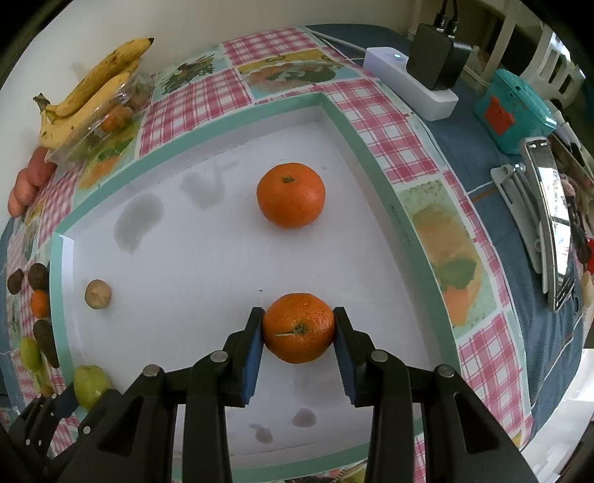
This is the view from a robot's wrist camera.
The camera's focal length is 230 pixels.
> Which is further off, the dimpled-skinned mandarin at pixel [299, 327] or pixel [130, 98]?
It's pixel [130, 98].
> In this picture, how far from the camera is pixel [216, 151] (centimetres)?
I'd estimate 16 cm.
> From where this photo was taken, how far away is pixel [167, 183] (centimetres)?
I'd estimate 16 cm.
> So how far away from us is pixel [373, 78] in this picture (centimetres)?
The depth is 17 cm.
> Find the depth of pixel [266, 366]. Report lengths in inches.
It's roughly 5 in from the lens.
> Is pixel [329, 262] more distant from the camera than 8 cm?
yes
